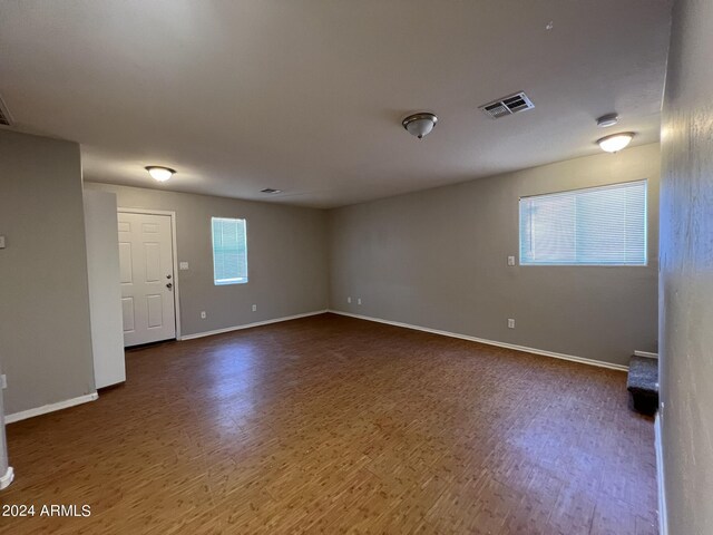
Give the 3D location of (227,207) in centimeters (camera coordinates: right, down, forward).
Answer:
(-240, -111, 565)

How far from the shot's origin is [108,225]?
10.6 ft

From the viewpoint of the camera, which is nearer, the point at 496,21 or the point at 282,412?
the point at 496,21

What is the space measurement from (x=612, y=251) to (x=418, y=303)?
9.30 feet

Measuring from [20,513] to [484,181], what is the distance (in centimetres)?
540

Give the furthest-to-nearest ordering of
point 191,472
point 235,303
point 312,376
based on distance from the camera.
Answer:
point 235,303 > point 312,376 > point 191,472

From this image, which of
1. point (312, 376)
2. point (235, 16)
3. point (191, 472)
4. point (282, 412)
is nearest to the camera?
point (235, 16)

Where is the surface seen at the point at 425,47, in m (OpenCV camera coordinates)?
(0.38, -1.21, 1.67)

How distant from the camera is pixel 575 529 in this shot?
1521 mm

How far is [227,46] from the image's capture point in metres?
1.63

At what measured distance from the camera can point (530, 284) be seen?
13.4 feet

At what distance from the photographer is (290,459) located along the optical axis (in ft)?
6.76

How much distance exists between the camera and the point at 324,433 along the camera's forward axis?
2.37m

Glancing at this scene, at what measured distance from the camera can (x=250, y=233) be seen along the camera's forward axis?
5.96 meters

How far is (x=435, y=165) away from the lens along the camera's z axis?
12.6 ft

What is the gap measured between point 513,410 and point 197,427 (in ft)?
8.77

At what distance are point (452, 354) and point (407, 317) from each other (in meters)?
1.67

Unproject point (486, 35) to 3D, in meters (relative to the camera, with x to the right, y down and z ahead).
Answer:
(0.68, -1.21, 1.58)

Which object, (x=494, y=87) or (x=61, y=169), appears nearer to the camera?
(x=494, y=87)

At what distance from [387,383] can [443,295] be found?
2302 millimetres

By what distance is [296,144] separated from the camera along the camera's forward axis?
306 cm

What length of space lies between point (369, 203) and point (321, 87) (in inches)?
170

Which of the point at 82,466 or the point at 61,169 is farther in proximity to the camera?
the point at 61,169
